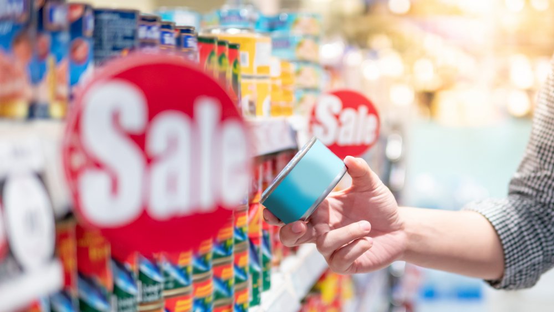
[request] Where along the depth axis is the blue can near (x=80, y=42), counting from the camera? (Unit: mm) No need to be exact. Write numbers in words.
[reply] eight hundred eleven millimetres
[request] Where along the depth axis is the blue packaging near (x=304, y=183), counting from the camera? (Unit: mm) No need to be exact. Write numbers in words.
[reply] one thousand twenty-two millimetres
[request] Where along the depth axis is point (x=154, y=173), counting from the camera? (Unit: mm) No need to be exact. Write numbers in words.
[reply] seven hundred forty millimetres
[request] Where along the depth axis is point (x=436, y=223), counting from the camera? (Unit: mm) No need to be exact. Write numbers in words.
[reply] one thousand three hundred eight millimetres
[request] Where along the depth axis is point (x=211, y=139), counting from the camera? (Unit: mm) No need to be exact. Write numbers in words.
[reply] seven hundred sixty-six millimetres
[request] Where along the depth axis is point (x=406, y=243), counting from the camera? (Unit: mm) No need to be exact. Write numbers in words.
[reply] one thousand two hundred sixty-three millimetres
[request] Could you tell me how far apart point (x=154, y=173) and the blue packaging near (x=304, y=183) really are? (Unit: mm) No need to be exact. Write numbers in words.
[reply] three hundred nine millimetres
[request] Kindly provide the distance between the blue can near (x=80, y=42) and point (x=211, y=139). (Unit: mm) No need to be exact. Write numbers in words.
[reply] one hundred fifty-one millimetres
